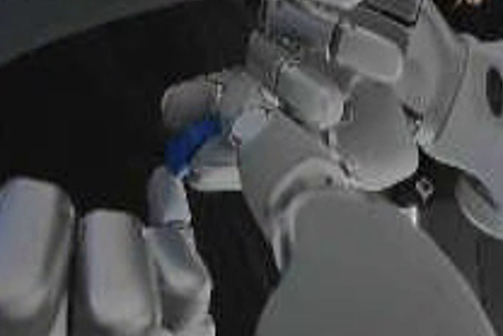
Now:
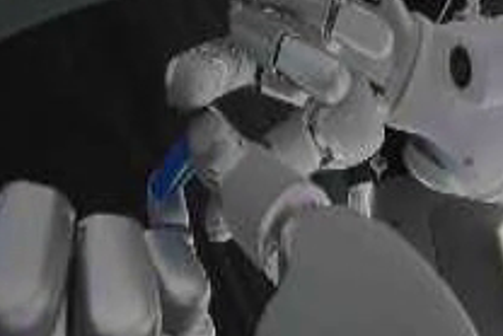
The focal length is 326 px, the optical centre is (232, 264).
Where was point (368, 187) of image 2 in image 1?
[412, 211]
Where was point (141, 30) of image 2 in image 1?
[188, 41]
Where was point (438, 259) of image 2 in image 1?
[483, 292]
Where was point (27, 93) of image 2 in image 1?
[70, 99]
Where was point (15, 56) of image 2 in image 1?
[59, 62]
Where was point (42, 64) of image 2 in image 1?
[86, 71]
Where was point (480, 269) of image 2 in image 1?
out of view
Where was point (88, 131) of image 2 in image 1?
[131, 141]
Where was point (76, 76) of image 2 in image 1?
[120, 85]
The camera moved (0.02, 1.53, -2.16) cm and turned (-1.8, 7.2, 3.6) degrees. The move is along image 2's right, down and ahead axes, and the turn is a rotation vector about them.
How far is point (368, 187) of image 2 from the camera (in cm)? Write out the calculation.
Same point in image 1: (412, 211)
Lens distortion: too large to triangulate
Estimated depth ~ 270.0 cm
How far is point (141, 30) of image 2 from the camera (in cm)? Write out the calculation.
Same point in image 1: (188, 41)
Lens distortion: too large to triangulate
Estimated depth ~ 81.6 cm
